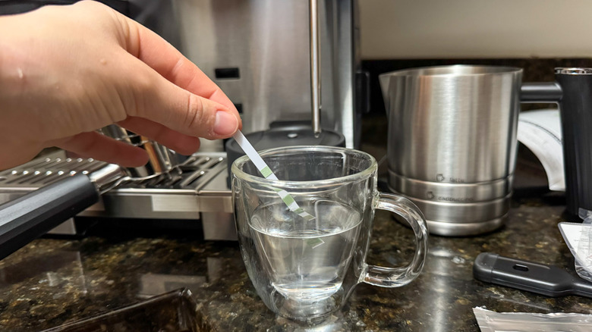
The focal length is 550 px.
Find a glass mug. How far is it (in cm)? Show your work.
Location: (322, 240)
Edge pixels: (231, 176), (407, 283)
Size in the image = √((407 − 231)² + (283 − 176)²) = 206 px
Actual size ≈ 10.8 cm
Distance from the camera = focal length × actual size / size in the image = 550 × 10.8 / 206 = 28.8 cm
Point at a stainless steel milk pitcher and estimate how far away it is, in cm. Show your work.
Location: (454, 142)
Edge pixels: (445, 67), (464, 233)
Size in the image = √((464 − 445)² + (233 − 67)²) = 167 px
Actual size ≈ 11.0 cm
Distance from the camera = focal length × actual size / size in the image = 550 × 11.0 / 167 = 36.2 cm
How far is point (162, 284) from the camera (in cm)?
33.0
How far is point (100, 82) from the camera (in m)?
0.239
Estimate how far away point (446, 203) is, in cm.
35.9
